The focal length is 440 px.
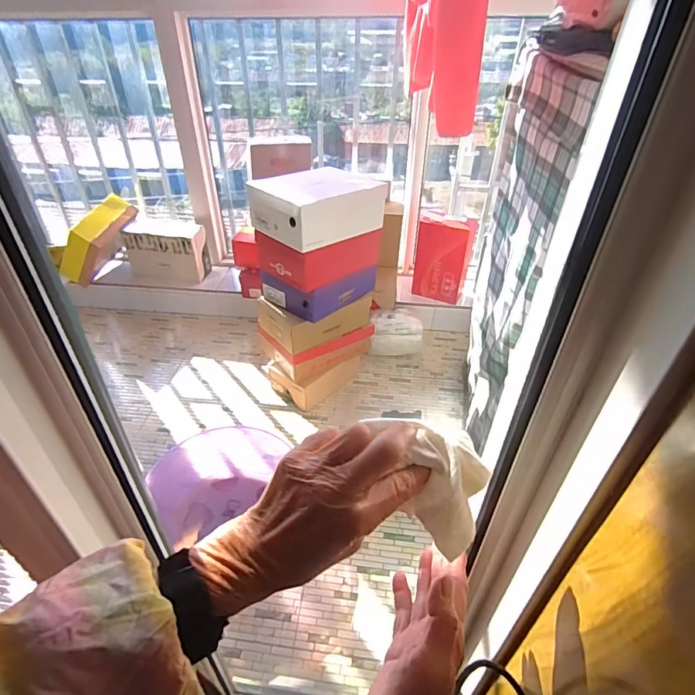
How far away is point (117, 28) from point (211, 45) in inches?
13.39

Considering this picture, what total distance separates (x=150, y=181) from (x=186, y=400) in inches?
46.30

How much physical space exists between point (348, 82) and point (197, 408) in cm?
138.6

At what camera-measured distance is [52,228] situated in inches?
89.48

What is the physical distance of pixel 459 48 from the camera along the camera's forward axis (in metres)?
0.86

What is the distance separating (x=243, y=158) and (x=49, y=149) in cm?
96.7

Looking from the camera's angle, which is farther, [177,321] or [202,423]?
[177,321]

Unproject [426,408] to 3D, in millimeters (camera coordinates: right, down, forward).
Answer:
(270, 213, 1535)

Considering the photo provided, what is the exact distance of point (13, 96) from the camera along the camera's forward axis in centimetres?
181.5

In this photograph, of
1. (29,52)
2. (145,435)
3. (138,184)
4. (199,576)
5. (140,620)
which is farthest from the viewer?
(138,184)

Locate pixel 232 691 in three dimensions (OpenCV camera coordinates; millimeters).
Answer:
(-211, 631, 789)

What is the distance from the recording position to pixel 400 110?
5.936ft

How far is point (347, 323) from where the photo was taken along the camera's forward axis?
146.5 cm

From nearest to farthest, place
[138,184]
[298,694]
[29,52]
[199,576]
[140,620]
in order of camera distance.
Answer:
[140,620] → [199,576] → [298,694] → [29,52] → [138,184]

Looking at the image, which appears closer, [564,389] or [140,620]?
[140,620]

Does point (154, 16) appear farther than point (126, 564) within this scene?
Yes

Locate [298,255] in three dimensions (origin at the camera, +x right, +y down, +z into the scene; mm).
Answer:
(-132, -245, 1179)

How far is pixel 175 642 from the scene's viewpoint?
8.77 inches

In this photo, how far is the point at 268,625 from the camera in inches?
37.43

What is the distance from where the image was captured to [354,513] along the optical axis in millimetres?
256

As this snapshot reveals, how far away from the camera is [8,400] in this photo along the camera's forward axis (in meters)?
0.29

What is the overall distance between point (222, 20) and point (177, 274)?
0.97 meters

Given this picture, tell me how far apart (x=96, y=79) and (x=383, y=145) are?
116.8 centimetres
